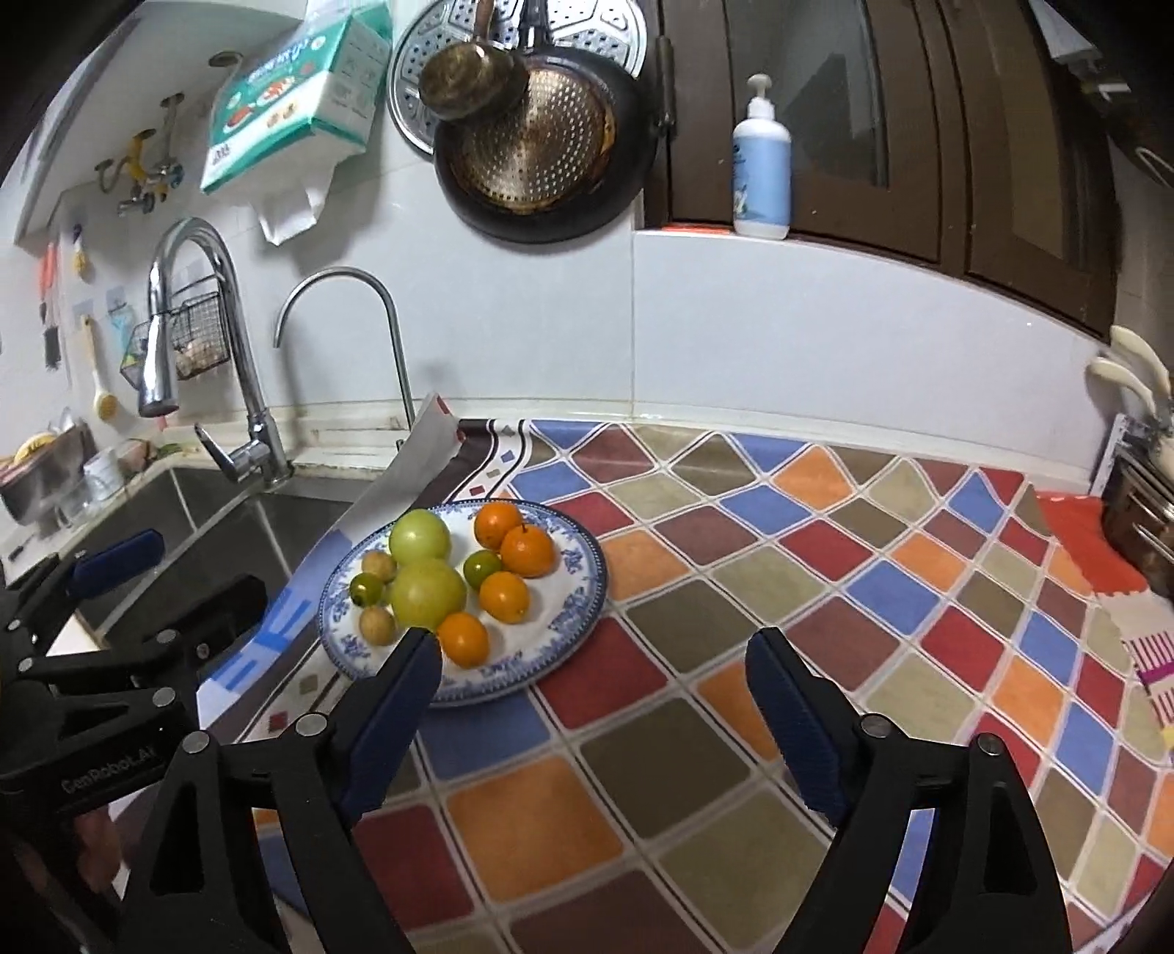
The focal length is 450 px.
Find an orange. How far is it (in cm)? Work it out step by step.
Pixel: (503, 594)
Edge pixels: (482, 585), (528, 608)
Span in pixels = sqrt((528 - 482)^2 + (608 - 585)^2) = 51 px
Real span: about 3.4 cm
Distance from the camera = focal length * real span / span in pixels = 450 * 3.4 / 51 = 30.0 cm
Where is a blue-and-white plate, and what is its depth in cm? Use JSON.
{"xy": [569, 597], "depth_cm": 30.9}
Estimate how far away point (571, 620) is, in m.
0.29
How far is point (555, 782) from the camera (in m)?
0.20
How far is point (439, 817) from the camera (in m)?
0.18
